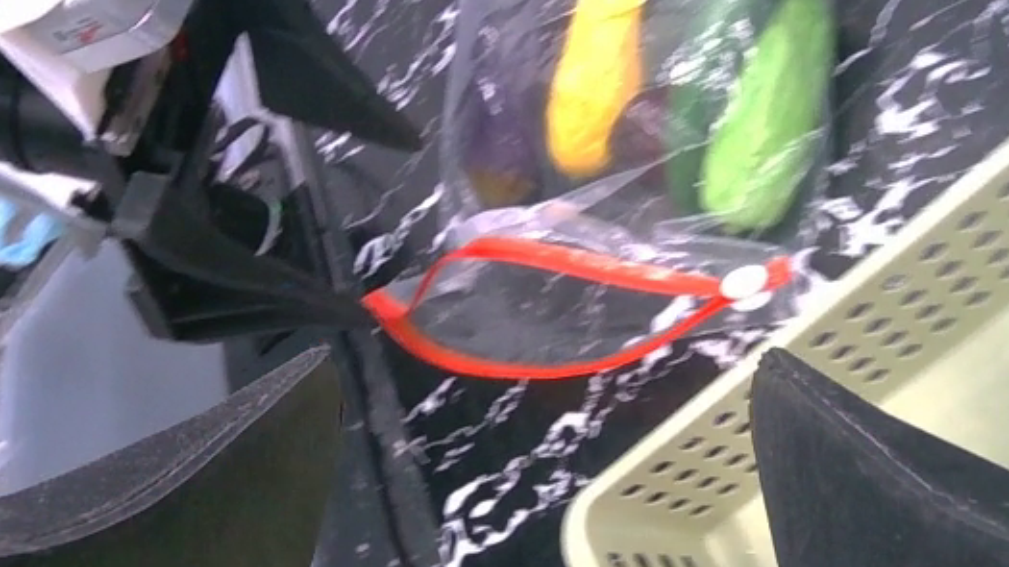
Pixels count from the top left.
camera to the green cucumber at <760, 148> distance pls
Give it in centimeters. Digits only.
36.0
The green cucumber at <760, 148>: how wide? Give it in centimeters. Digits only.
4.2
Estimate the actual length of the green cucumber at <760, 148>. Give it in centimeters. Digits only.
10.9
